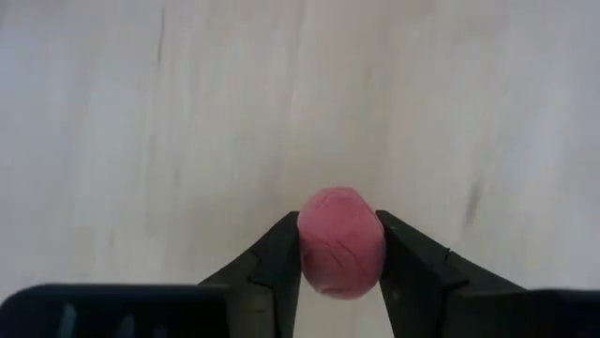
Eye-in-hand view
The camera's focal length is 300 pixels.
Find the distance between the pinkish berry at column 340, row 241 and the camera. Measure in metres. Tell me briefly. About 0.084 metres.
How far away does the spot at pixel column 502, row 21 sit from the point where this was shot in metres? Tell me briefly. Maybe 0.161 metres.
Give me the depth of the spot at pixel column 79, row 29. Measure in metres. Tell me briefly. Approximately 0.139 metres.
